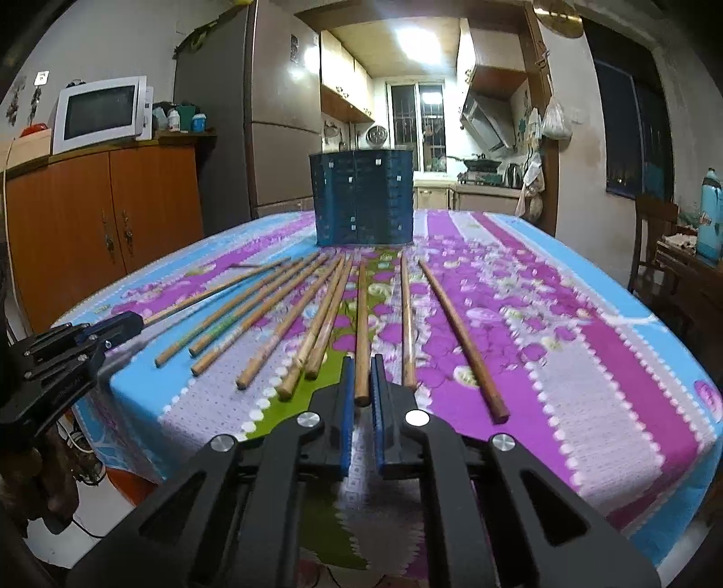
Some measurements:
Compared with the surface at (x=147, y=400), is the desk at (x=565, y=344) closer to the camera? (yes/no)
No.

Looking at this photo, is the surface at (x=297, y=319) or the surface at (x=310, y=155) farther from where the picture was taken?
surface at (x=310, y=155)

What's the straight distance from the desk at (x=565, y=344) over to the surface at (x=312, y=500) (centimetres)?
17.9

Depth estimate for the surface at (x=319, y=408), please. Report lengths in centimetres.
8.9

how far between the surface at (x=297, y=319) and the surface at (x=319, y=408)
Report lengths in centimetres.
12.6

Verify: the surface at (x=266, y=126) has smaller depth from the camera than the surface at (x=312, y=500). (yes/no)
No.

